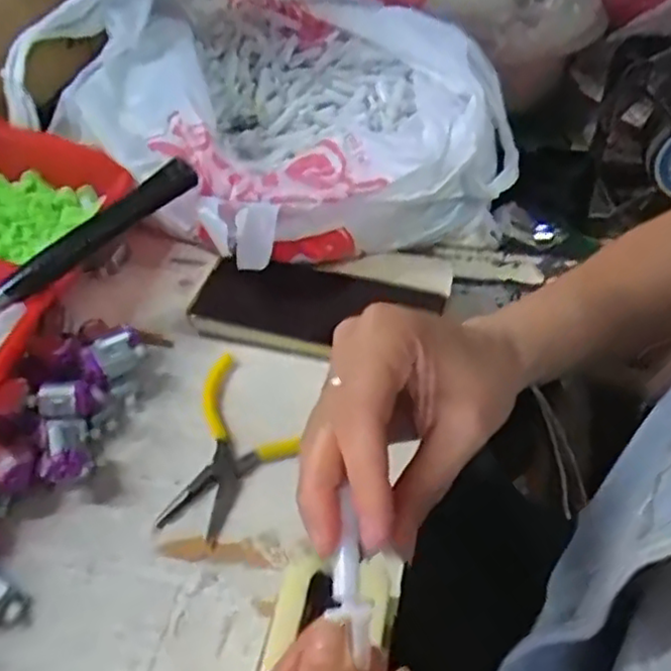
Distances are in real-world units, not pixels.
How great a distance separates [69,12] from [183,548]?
1.362 ft

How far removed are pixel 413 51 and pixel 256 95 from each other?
6.20 inches

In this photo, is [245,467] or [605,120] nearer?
[245,467]

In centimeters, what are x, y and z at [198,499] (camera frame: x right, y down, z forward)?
(-7.3, 8.7, 38.2)

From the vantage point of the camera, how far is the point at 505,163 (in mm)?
591

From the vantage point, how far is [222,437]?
404 mm

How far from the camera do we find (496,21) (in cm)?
66.0

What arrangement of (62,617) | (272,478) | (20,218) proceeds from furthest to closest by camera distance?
(20,218) → (272,478) → (62,617)

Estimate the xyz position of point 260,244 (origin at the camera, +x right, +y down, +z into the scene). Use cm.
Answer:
(-4.8, -5.8, 46.3)

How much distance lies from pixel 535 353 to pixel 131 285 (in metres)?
0.31

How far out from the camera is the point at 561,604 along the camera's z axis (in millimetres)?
350

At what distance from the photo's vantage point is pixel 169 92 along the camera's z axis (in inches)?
23.63

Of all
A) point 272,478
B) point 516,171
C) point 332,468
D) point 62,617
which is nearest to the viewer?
point 332,468

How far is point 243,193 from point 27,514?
0.743 feet

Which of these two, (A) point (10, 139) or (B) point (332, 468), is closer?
(B) point (332, 468)

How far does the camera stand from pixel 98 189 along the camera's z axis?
53.8 cm

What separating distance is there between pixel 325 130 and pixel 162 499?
12.80 inches

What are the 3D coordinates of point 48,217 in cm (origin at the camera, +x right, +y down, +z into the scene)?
(-21.0, -8.7, 53.1)

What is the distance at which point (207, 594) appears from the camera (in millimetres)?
345

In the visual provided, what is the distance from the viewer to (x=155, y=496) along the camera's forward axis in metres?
0.39

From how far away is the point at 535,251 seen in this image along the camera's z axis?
1.876 ft

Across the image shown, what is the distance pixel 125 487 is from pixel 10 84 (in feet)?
1.13

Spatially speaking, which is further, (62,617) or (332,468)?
(62,617)
